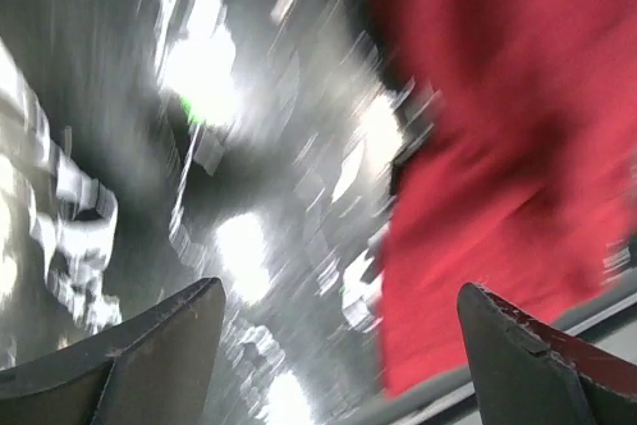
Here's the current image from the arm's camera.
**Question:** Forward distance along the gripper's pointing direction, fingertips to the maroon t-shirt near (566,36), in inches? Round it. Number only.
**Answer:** 4

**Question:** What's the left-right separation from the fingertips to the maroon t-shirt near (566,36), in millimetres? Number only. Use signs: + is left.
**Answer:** -88

